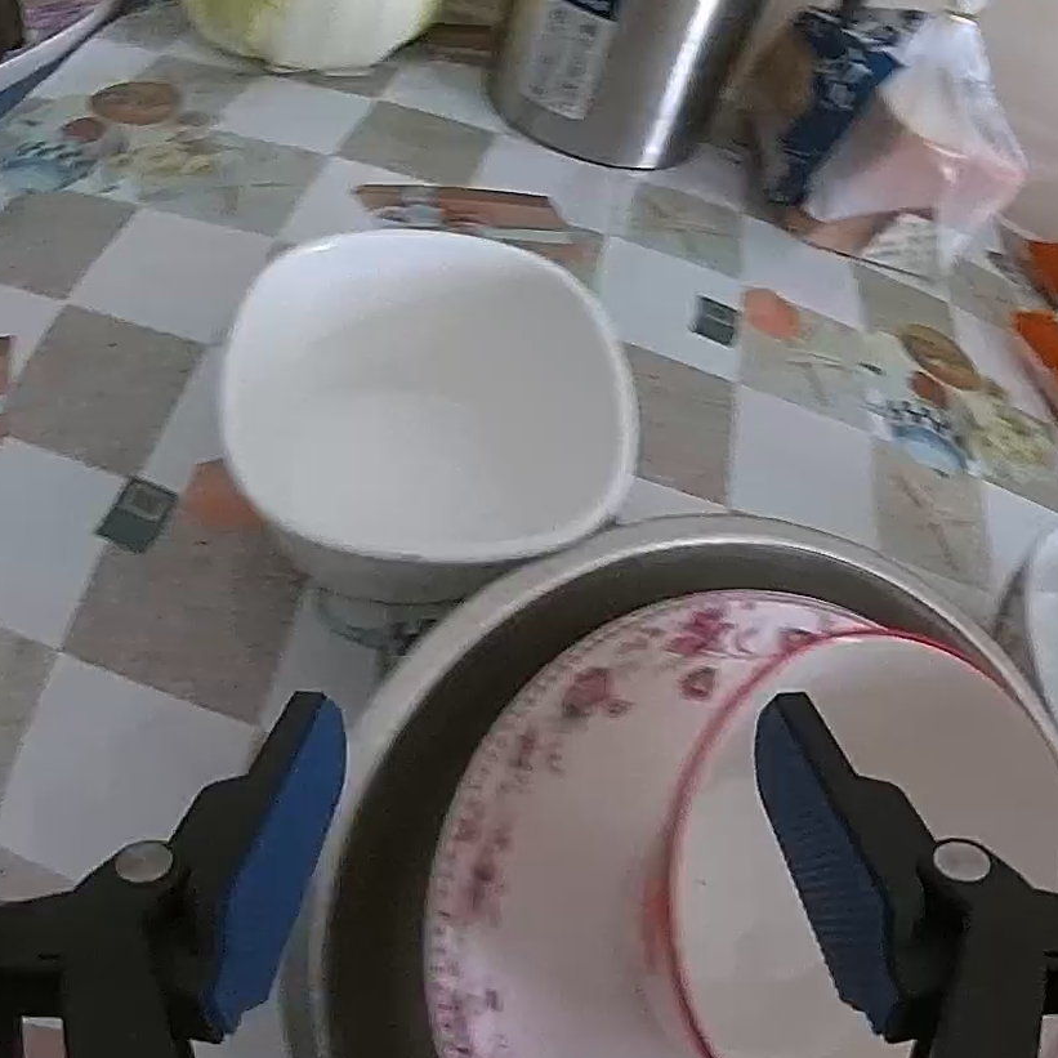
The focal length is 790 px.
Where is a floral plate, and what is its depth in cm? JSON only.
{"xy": [548, 907], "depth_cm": 17.8}
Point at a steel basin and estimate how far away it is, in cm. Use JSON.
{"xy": [367, 779], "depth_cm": 15.4}
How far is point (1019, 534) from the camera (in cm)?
32.7
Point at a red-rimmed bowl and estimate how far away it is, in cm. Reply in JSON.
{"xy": [759, 929], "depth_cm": 18.8}
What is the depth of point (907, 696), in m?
0.17
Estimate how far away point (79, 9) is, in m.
0.34
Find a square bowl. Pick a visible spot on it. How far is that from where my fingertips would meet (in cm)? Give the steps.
Where the fingertips would meet: at (543, 710), depth ≈ 13.1 cm
Square bowl: at (419, 432), depth ≈ 26.9 cm
Ahead = object depth - fingertip depth = 26.9 - 13.1 = 13.8 cm
Right of the fingertips ≈ -4.3 cm
Down from the fingertips ≈ -6.0 cm
Total distance = sqrt(ahead^2 + right^2 + down^2) = sqrt(13.8^2 + (-4.3)^2 + (-6.0)^2) = 15.7 cm
